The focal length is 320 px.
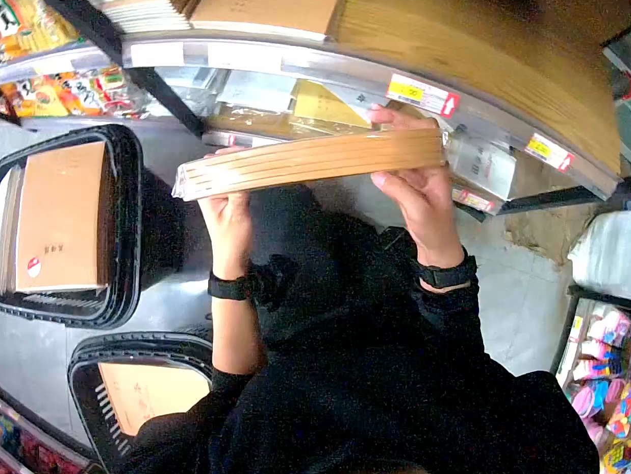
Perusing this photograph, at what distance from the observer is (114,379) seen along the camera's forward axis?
51.0cm

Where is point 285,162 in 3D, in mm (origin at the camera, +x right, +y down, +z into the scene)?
(-20, -51, 211)

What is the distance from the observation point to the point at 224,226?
11.99 inches

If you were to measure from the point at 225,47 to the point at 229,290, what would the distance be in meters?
0.326

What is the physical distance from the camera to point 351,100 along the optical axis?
2.252 ft

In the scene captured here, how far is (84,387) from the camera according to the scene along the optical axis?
50.4 centimetres

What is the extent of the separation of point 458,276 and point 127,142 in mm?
569

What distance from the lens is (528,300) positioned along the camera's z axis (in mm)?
1023

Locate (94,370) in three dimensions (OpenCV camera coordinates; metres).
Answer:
(-0.482, 0.282, 0.516)

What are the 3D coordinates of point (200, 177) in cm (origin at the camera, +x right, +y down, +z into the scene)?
(-8.0, -4.2, 20.8)

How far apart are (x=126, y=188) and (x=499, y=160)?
929mm

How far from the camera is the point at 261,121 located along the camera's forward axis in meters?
0.793

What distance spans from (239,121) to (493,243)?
88.6 cm

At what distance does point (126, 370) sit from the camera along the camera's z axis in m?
0.510

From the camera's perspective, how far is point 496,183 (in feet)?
2.598

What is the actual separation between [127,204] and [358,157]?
44.9 cm

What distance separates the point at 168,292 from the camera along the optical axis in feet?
3.025
